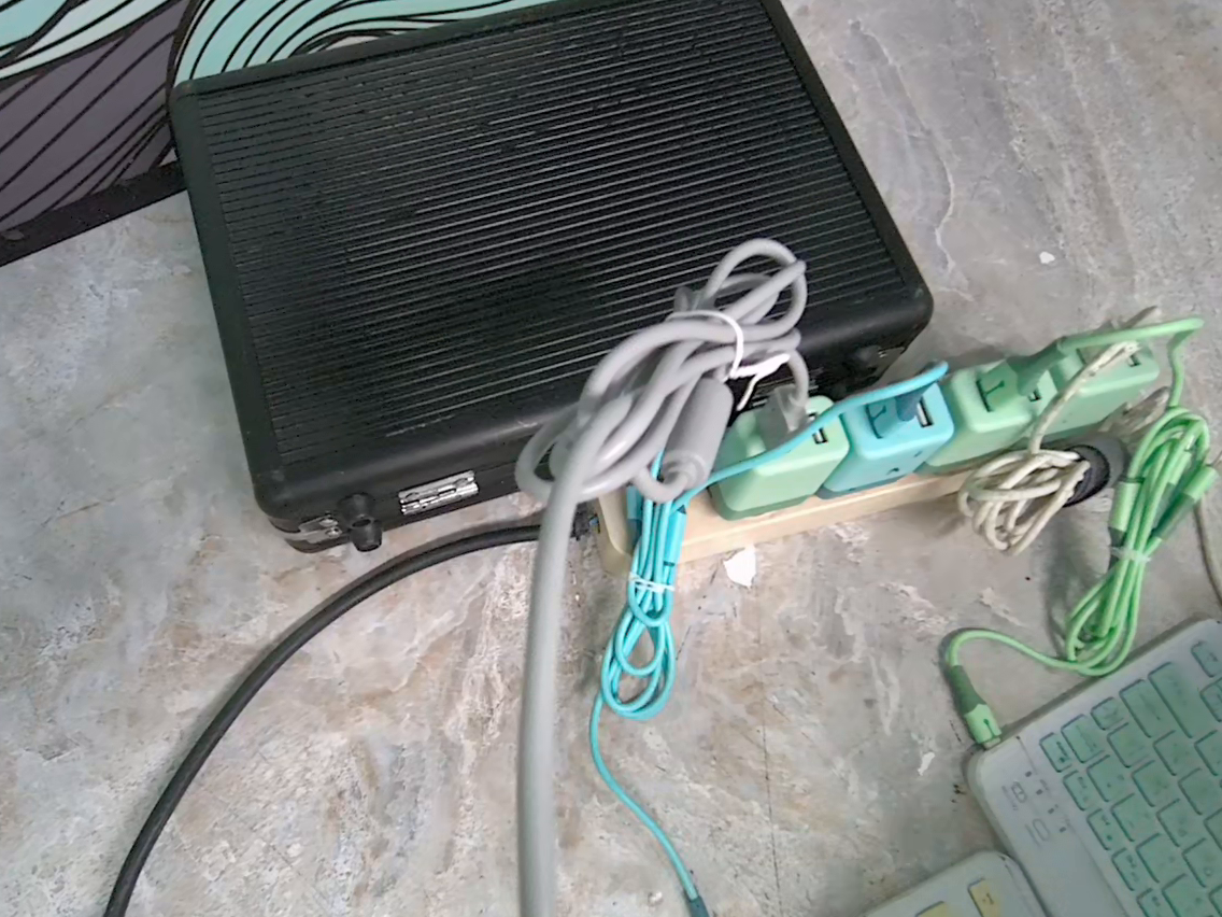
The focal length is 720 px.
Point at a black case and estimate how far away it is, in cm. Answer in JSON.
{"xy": [463, 196], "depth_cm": 31.4}
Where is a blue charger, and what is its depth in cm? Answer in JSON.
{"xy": [900, 429], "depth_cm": 27.3}
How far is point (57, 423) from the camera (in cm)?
34.7
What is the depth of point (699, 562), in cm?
34.0
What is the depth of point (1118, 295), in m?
0.390
